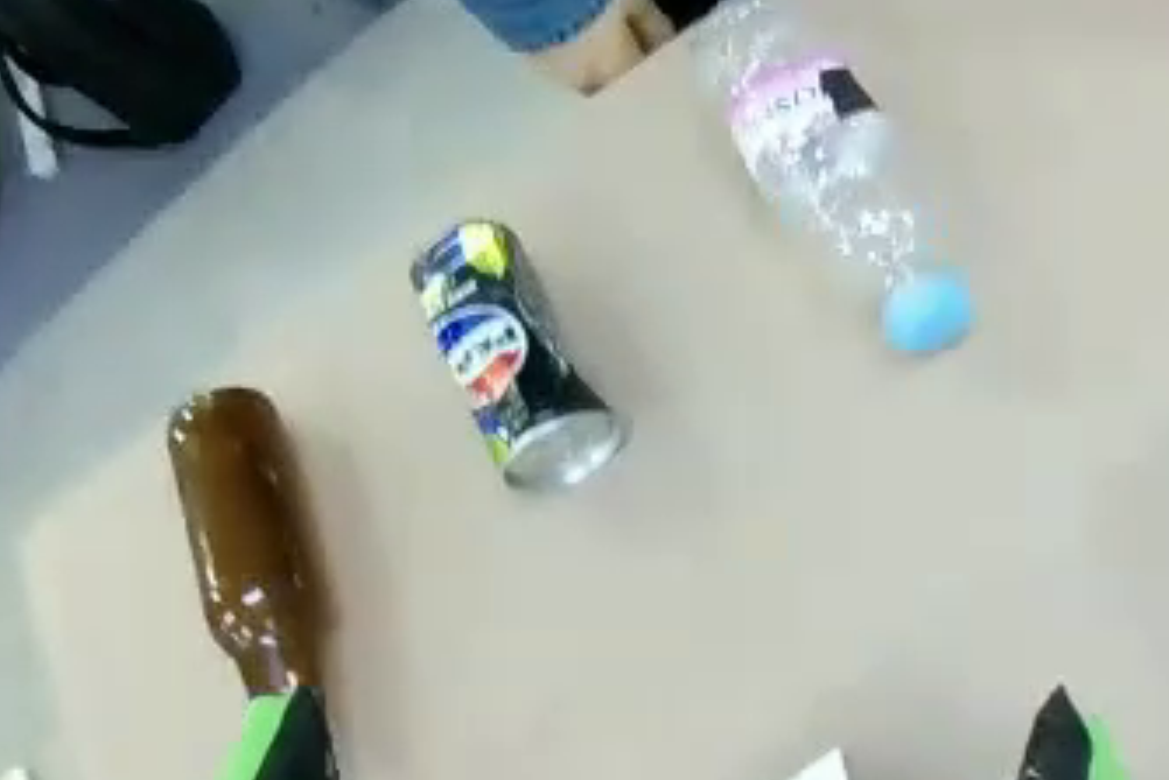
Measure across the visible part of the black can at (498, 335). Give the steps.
Physical span ≈ 10.3 cm
Endpoints: (442, 235), (581, 482)
Span in the image = sqrt((581 - 442)^2 + (482 - 235)^2) = 283 px
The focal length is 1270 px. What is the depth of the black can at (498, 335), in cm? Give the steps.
Depth = focal length * physical span / span in the image = 1270 * 10.3 / 283 = 46.2 cm
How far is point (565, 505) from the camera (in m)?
0.455
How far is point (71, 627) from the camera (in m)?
0.510
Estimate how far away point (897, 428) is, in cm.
42.4
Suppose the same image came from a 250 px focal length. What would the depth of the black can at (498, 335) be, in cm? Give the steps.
Depth = focal length * physical span / span in the image = 250 * 10.3 / 283 = 9.1 cm
